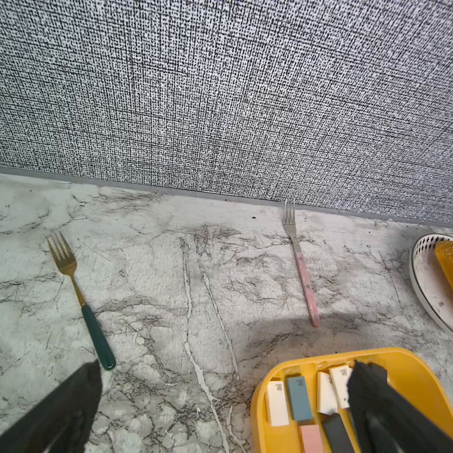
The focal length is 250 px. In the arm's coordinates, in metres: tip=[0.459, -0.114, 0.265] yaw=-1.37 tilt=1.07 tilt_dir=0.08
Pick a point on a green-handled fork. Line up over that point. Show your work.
Green-handled fork: pixel (63, 257)
Spot straight below the gripper: (173, 399)
Error right in the picture ~ -0.166 m
Error up in the picture ~ 0.157 m
Picture right, in the arm's axes = (cos(yaw), sin(yaw)) = (cos(-1.37), sin(-1.37)) = (0.199, -0.980)
Picture up, in the arm's axes = (-sin(yaw), cos(yaw)) = (0.980, 0.199)
Move = error right * picture right + error up * picture up = -0.166 * (0.199, -0.980) + 0.157 * (0.980, 0.199) = (0.121, 0.194) m
Goal = tip + move = (0.459, -0.114) + (0.121, 0.194) = (0.580, 0.080) m
Length of the move = sqrt(0.121**2 + 0.194**2) = 0.229 m
Lined up before moving (within 0.02 m)? 0.229 >= 0.02, so no
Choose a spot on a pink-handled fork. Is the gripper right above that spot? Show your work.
Pink-handled fork: pixel (287, 218)
Spot straight below the gripper: (173, 399)
Error right in the picture ~ 0.184 m
Error up in the picture ~ 0.268 m
Picture right, in the arm's axes = (cos(yaw), sin(yaw)) = (cos(-1.37), sin(-1.37)) = (0.199, -0.980)
Picture up, in the arm's axes = (-sin(yaw), cos(yaw)) = (0.980, 0.199)
Move = error right * picture right + error up * picture up = 0.184 * (0.199, -0.980) + 0.268 * (0.980, 0.199) = (0.299, -0.127) m
Goal = tip + move = (0.459, -0.114) + (0.299, -0.127) = (0.758, -0.241) m
Length of the move = sqrt(0.299**2 + (-0.127)**2) = 0.325 m
Lined up (within 0.02 m)? 0.325 >= 0.02, so no
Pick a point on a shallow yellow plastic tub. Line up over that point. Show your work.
Shallow yellow plastic tub: pixel (411, 376)
Spot straight below the gripper: (173, 399)
Error right in the picture ~ 0.299 m
Error up in the picture ~ 0.023 m
Picture right, in the arm's axes = (cos(yaw), sin(yaw)) = (cos(-1.37), sin(-1.37)) = (0.199, -0.980)
Picture up, in the arm's axes = (-sin(yaw), cos(yaw)) = (0.980, 0.199)
Move = error right * picture right + error up * picture up = 0.299 * (0.199, -0.980) + 0.023 * (0.980, 0.199) = (0.082, -0.288) m
Goal = tip + move = (0.459, -0.114) + (0.082, -0.288) = (0.541, -0.402) m
Length of the move = sqrt(0.082**2 + (-0.288)**2) = 0.299 m
Lined up before moving (within 0.02 m)? 0.299 >= 0.02, so no
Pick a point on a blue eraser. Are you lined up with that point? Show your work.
Blue eraser: pixel (295, 382)
Spot straight below the gripper: (173, 399)
Error right in the picture ~ 0.146 m
Error up in the picture ~ 0.016 m
Picture right, in the arm's axes = (cos(yaw), sin(yaw)) = (cos(-1.37), sin(-1.37)) = (0.199, -0.980)
Picture up, in the arm's axes = (-sin(yaw), cos(yaw)) = (0.980, 0.199)
Move = error right * picture right + error up * picture up = 0.146 * (0.199, -0.980) + 0.016 * (0.980, 0.199) = (0.045, -0.140) m
Goal = tip + move = (0.459, -0.114) + (0.045, -0.140) = (0.504, -0.254) m
Length of the move = sqrt(0.045**2 + (-0.140)**2) = 0.147 m
Lined up (within 0.02 m)? 0.147 >= 0.02, so no
